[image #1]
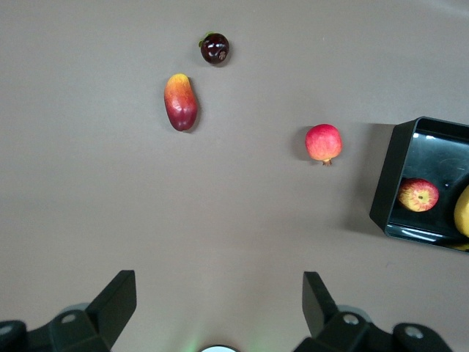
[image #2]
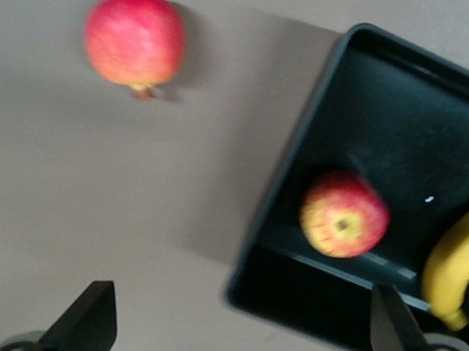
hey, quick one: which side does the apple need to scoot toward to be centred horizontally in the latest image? left
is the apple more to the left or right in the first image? right
